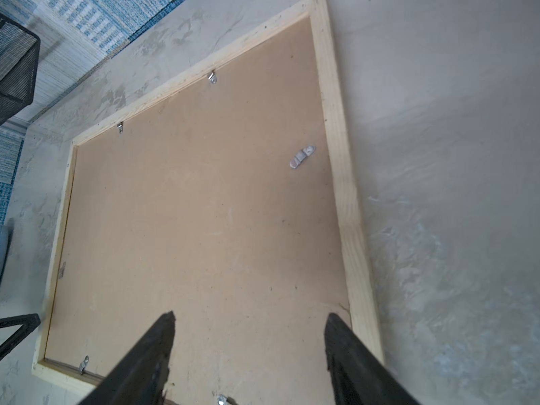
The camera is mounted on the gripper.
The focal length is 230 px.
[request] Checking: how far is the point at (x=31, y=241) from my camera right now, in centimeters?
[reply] 40.9
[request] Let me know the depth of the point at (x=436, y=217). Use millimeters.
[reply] 151
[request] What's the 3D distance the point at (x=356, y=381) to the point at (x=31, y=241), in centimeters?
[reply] 60.3
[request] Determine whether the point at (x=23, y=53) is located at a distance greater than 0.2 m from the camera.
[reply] yes
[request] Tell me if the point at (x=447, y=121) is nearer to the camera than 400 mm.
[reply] yes
